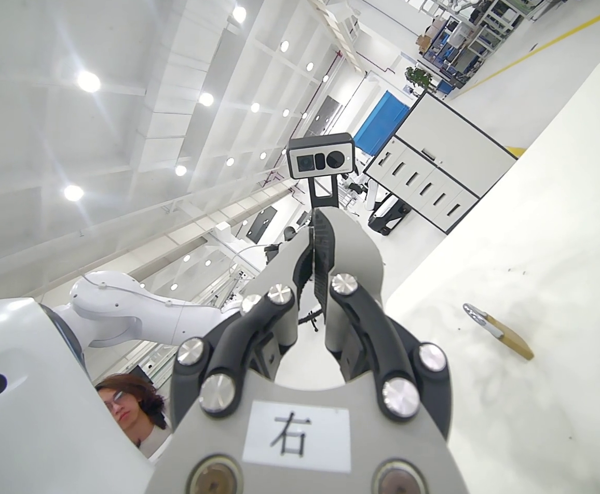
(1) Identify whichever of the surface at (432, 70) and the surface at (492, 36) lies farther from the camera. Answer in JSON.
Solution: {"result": "surface at (432, 70)"}
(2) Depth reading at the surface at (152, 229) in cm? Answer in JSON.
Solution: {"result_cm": 440}
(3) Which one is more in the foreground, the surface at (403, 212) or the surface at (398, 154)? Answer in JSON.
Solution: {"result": "surface at (398, 154)"}
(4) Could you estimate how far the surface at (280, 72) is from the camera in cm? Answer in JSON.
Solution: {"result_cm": 453}
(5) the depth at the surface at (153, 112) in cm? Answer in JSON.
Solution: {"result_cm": 298}
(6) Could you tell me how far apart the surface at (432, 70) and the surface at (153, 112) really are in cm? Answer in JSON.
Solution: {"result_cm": 506}
